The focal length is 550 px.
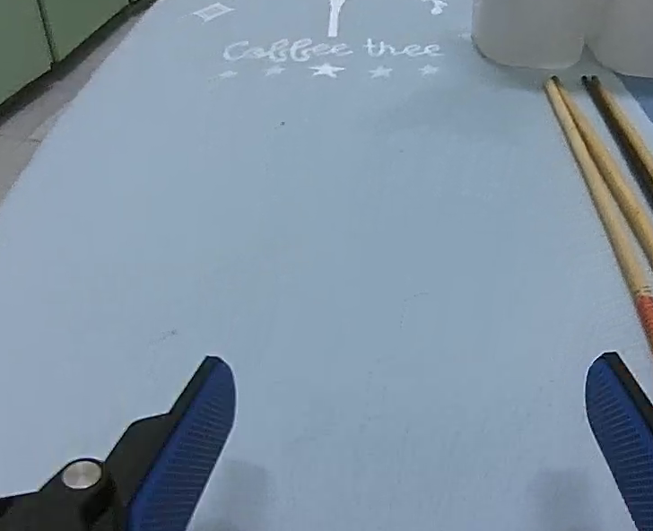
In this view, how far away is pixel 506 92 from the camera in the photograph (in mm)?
267

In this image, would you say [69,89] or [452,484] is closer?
[452,484]

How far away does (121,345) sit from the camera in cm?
17.2

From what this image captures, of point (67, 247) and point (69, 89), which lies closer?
point (67, 247)

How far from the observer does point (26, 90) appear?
142.1 cm

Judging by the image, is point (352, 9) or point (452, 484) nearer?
point (452, 484)

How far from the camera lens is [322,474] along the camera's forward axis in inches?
5.51

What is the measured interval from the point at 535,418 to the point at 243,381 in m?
0.086

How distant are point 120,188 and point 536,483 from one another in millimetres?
197

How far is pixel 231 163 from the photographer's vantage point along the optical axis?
0.770 feet

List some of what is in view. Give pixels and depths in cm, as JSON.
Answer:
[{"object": "light blue mat", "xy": [321, 231], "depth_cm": 20.3}]

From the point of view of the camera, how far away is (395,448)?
144 millimetres

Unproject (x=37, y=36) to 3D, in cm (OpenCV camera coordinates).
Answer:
(-83.8, -60.6, 129.5)

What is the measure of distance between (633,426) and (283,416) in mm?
96

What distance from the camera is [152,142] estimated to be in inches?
9.87

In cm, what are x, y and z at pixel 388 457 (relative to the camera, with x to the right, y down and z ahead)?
(1.5, 5.2, 14.2)

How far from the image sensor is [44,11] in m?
1.287

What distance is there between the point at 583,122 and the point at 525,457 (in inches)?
6.99
